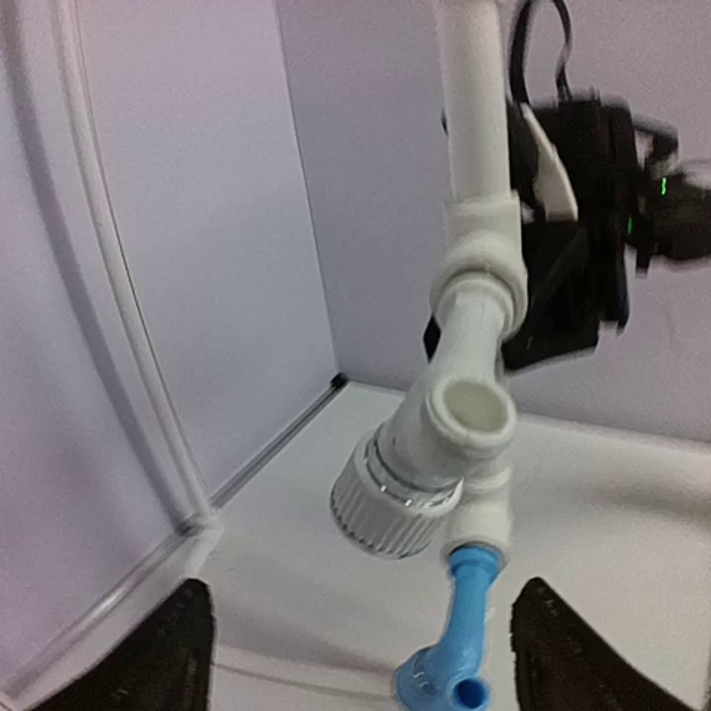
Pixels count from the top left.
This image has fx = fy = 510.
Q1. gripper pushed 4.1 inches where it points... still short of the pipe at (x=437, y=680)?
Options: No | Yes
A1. No

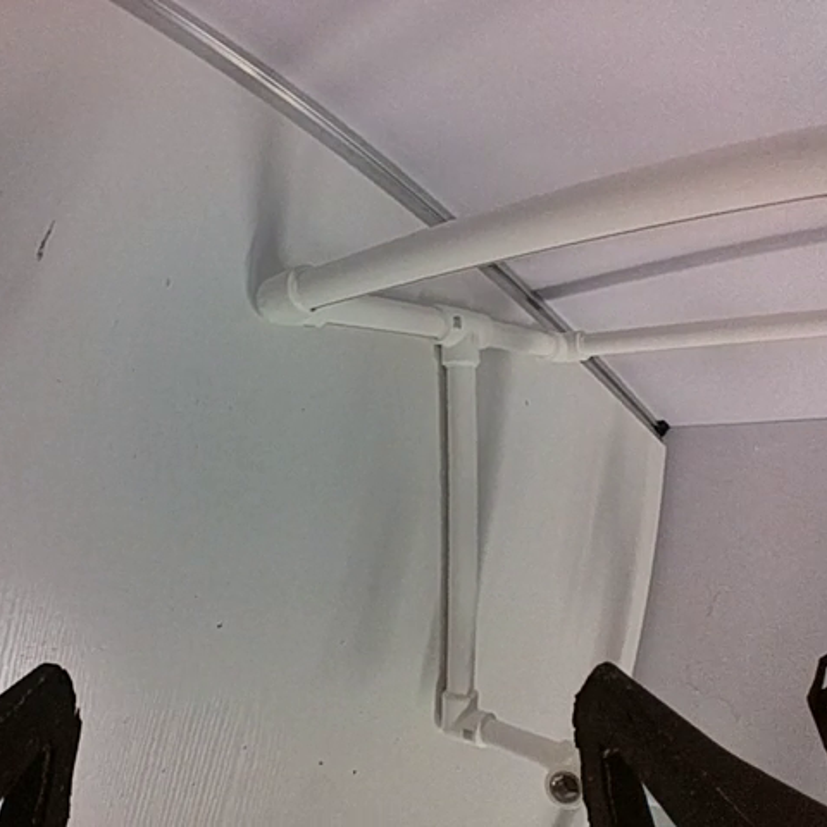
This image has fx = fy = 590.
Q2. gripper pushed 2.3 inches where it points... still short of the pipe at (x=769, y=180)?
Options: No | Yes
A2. Yes

